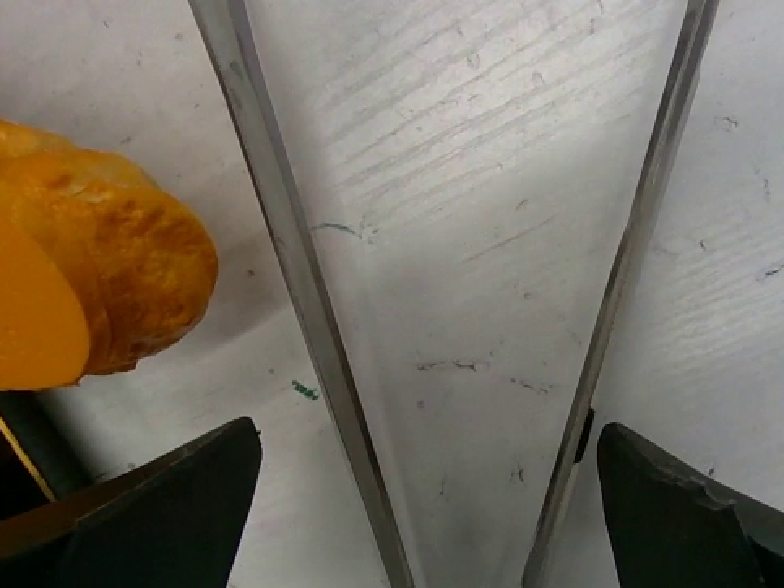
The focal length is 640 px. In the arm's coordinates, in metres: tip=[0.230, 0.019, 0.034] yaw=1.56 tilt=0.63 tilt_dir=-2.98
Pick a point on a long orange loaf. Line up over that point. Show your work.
Long orange loaf: at (72, 270)
Where the gripper would land: (442, 405)
Gap right in the picture ≈ -0.052 m
Gap up in the picture ≈ 0.043 m
Picture right, in the arm's axes = (cos(yaw), sin(yaw)) = (cos(1.56), sin(1.56)) = (0.011, 1.000)
Picture up, in the arm's axes = (-sin(yaw), cos(yaw)) = (-1.000, 0.011)
Move = gap right * picture right + gap up * picture up = -0.052 * (0.011, 1.000) + 0.043 * (-1.000, 0.011) = (-0.044, -0.052) m
Goal = tip + move = (0.230, 0.019) + (-0.044, -0.052) = (0.186, -0.033) m
Distance to move = sqrt((-0.044)^2 + (-0.052)^2) = 0.068 m
Lined up to begin with (within 0.02 m)? 0.068 >= 0.02, so no
